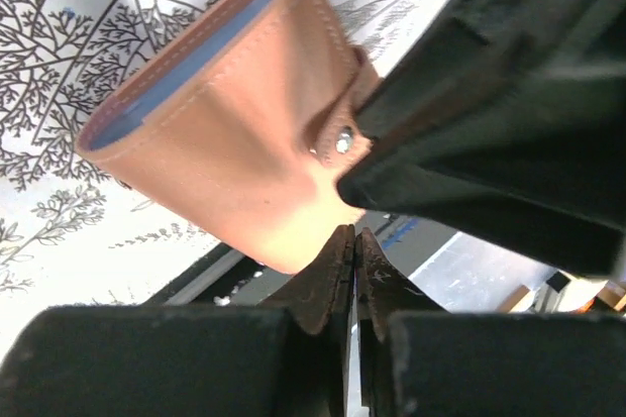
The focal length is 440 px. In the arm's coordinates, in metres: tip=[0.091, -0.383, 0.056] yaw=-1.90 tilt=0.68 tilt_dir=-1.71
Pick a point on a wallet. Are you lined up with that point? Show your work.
Wallet: at (224, 133)
Spot straight below the gripper: (314, 195)
Offset right in the image ~ -0.027 m
Offset up in the image ~ 0.042 m
Image right, in the arm's axes = (cos(yaw), sin(yaw)) = (cos(-1.90), sin(-1.90)) = (-0.323, -0.946)
Image up, in the arm's axes = (-sin(yaw), cos(yaw)) = (0.946, -0.323)
Move = offset right * image right + offset up * image up = -0.027 * (-0.323, -0.946) + 0.042 * (0.946, -0.323) = (0.048, 0.012) m
Target = tip + move = (0.091, -0.383) + (0.048, 0.012) = (0.139, -0.371) m
Distance to move = sqrt(0.048**2 + 0.012**2) = 0.049 m
Lined up (within 0.02 m)? 0.049 >= 0.02, so no
